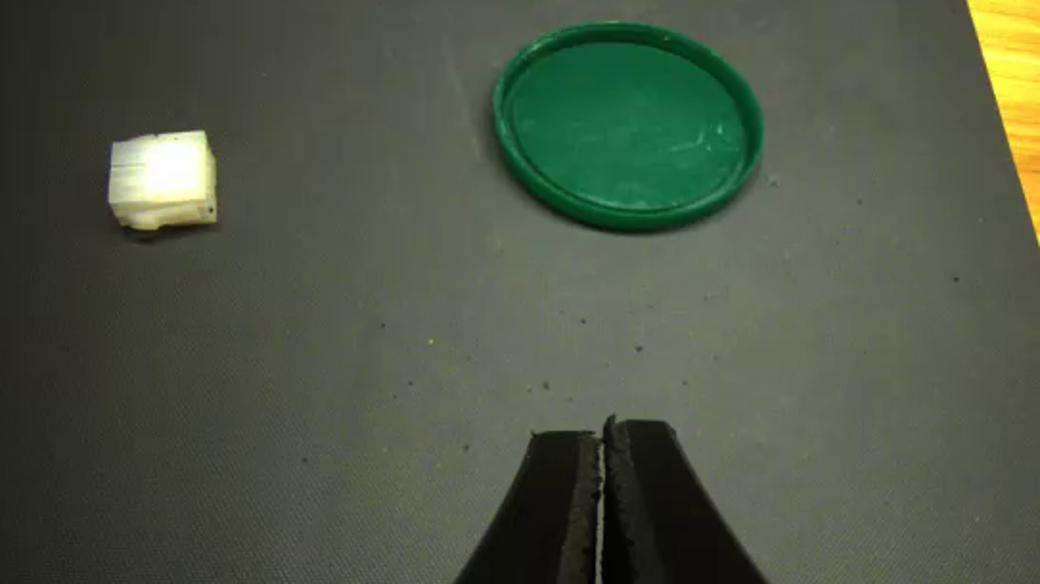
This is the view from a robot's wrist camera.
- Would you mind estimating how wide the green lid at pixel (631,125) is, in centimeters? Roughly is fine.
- 10 centimeters
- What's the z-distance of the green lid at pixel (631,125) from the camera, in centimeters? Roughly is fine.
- 42 centimeters
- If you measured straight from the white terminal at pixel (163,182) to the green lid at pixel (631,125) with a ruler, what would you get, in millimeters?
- 160 millimeters
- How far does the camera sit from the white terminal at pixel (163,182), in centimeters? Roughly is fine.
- 36 centimeters
